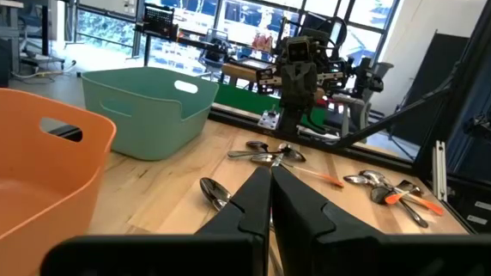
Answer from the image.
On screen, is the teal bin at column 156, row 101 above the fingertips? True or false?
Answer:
True
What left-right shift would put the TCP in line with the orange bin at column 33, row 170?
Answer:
Left: 26.9 centimetres
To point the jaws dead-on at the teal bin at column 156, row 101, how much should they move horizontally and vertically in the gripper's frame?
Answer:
Left: 14.7 centimetres, down: 4.8 centimetres
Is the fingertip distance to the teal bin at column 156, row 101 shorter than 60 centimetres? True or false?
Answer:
True
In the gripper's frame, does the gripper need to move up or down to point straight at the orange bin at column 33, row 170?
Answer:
Down
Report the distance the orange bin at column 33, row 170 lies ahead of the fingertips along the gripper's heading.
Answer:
20.4 centimetres
